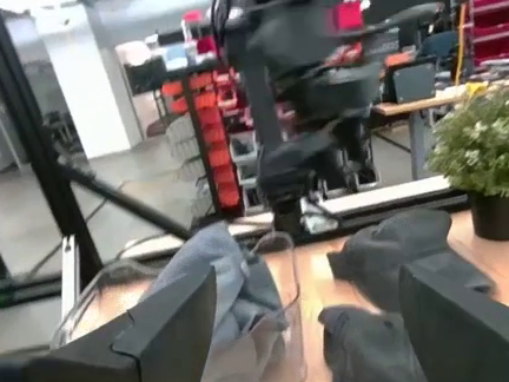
Prompt: lateral offset of the cloth @ (405, 241) from the gripper fingers? Round it.
Response: Right by 17 centimetres

Prompt: how much further forward from the gripper tips to the cloth @ (405, 241)
Round it.
Response: 36 centimetres

